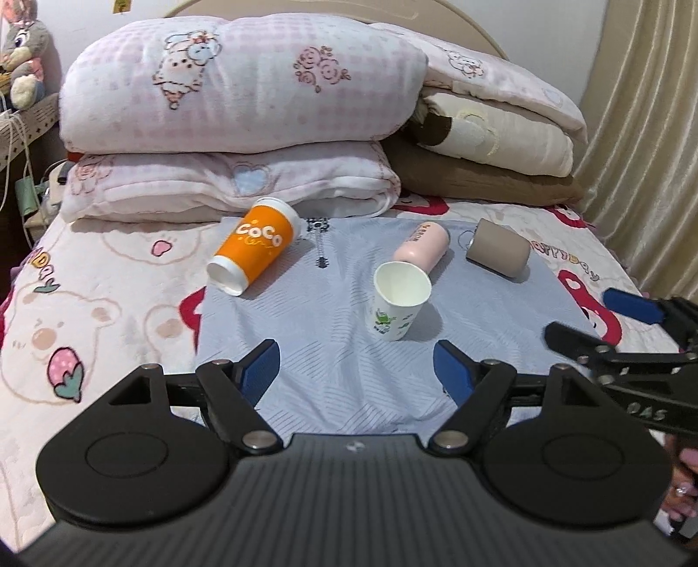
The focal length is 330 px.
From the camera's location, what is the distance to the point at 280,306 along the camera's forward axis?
0.408m

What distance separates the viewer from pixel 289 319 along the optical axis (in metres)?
0.395

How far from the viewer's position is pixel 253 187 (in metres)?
0.498

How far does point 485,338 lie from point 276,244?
1.026ft

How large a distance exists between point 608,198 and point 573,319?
0.912 m

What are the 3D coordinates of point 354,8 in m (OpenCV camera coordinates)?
(0.013, -0.751, 0.716)

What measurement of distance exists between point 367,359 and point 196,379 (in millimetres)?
290

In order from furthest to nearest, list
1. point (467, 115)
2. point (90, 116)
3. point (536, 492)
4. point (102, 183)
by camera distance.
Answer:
point (467, 115)
point (102, 183)
point (90, 116)
point (536, 492)

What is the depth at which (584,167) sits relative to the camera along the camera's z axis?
1.050m

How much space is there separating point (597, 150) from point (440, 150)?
0.910m

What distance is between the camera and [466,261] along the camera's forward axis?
1.770 feet

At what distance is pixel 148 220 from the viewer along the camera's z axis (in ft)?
1.576

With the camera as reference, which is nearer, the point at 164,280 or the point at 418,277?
the point at 418,277

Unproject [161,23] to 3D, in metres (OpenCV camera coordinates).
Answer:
(-0.326, -0.423, 0.365)

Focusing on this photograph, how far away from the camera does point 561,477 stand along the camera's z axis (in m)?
0.041

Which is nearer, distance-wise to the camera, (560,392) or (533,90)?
(560,392)

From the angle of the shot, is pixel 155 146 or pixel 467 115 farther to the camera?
pixel 467 115

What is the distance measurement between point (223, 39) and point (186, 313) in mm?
399

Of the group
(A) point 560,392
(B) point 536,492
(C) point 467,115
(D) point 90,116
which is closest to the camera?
(B) point 536,492

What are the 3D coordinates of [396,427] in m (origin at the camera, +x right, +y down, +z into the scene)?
(0.049, 0.165, 0.306)

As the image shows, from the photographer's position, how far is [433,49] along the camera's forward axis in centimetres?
54.9

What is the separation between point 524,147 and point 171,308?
0.786m

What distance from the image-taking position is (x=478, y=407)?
0.232ft
